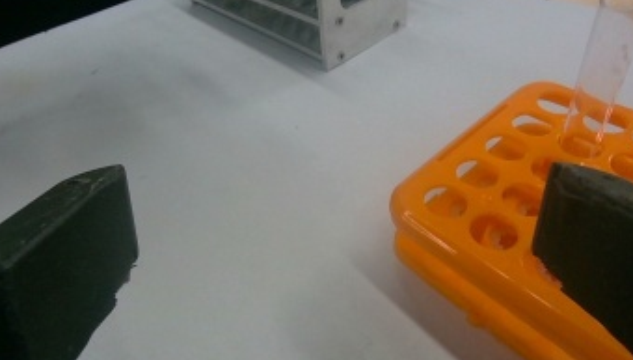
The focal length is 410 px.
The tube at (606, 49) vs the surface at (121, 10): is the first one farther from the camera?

no

